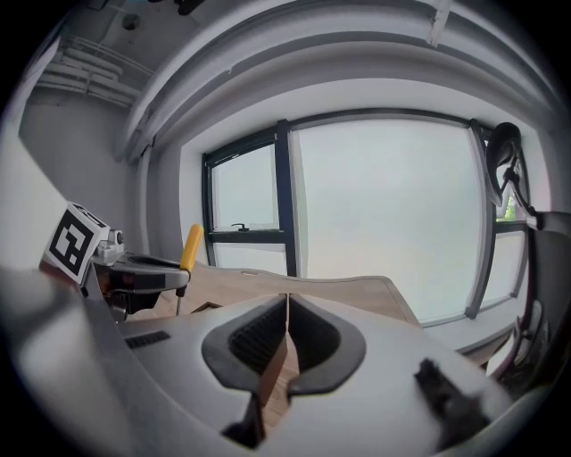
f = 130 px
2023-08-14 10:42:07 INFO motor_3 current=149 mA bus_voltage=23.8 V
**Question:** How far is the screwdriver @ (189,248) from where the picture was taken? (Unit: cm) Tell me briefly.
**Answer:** Roughly 16.9 cm.

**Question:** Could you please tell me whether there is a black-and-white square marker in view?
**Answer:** Yes, there is a black-and-white square marker on the left side.

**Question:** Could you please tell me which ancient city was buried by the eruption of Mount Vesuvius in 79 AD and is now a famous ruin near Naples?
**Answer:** Pompeii

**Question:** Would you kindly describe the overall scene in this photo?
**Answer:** This is a wide-angle view of an indoor room with grey walls, exposed pipes near the ceiling and large dark-framed windows with pale panes. Black gripper fingers are in the foreground, with a wooden surface beyond them. On the left are a cube with a black-and-white pattern and an object with a yellow handle, and part of a dark chair is on the right.

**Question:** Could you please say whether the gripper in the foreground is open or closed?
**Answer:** The gripper looks closed, with its fingertips together.

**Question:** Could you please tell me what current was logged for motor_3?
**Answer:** 149 mA

